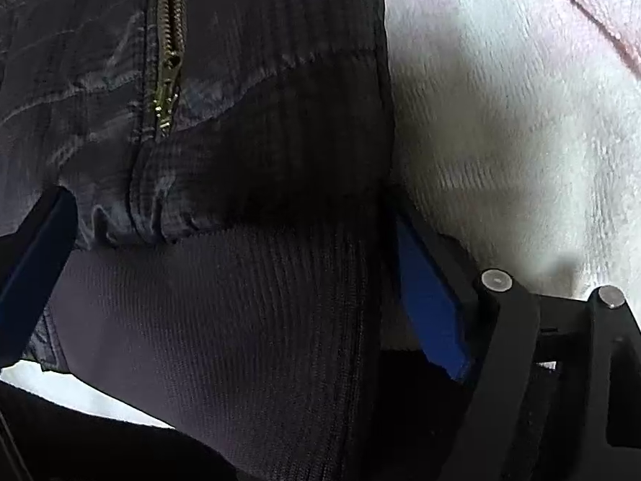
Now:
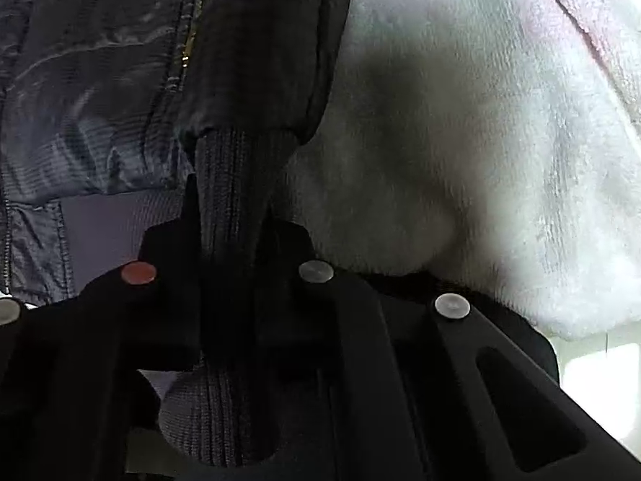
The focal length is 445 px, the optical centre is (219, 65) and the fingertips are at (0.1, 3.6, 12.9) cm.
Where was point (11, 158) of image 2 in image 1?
out of view
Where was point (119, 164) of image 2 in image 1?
[105, 222]
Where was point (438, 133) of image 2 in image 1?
[454, 186]
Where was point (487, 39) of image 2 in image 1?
[503, 64]
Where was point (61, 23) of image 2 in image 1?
[32, 72]
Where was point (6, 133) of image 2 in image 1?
out of view
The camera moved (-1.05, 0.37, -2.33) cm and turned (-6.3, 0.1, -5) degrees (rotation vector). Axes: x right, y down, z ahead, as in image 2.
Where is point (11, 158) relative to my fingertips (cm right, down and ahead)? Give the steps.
Same point in image 1: out of view, so can't triangulate
Depth by eye ≈ 22.8 cm
Right of the camera ≈ -11.7 cm
Down from the camera ≈ 5.2 cm
Offset = (right, down, depth) - fingertips = (-11.7, 5.2, 22.8) - (0.1, 3.6, 12.9) = (-11.8, 1.6, 9.9) cm
Between the fingers? no
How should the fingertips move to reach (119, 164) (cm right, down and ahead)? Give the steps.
Same point in image 1: (105, 222)
Lens distortion: too large to triangulate
Depth by eye ≈ 17.2 cm
Right of the camera ≈ -4.0 cm
Down from the camera ≈ 3.9 cm
Offset = (right, down, depth) - fingertips = (-4.0, 3.9, 17.2) - (0.1, 3.6, 12.9) = (-4.1, 0.3, 4.3) cm
Between the fingers? no
